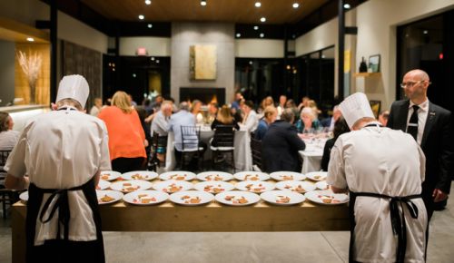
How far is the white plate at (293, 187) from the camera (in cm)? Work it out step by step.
Endpoints: (275, 186), (315, 187)
True span ≈ 29.2 cm
Apparent span = √((315 - 275)² + (187 - 186)²) = 40 px
Focal length ≈ 410 px
Depth = focal length · true span / apparent span = 410 · 29.2 / 40 = 299.3 cm
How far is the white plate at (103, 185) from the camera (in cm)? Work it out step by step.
Endpoints: (97, 184), (110, 184)
True span ≈ 9.6 cm
Apparent span = 110 - 97 = 13 px
Depth = focal length · true span / apparent span = 410 · 9.6 / 13 = 302.8 cm
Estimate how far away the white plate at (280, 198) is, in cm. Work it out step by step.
Endpoints: (259, 196), (305, 198)
True span ≈ 30.1 cm
Apparent span = √((305 - 259)² + (198 - 196)²) = 46 px
Depth = focal length · true span / apparent span = 410 · 30.1 / 46 = 268.3 cm
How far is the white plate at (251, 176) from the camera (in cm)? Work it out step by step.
Endpoints: (233, 176), (269, 176)
True span ≈ 29.1 cm
Apparent span = 269 - 233 = 36 px
Depth = focal length · true span / apparent span = 410 · 29.1 / 36 = 331.4 cm
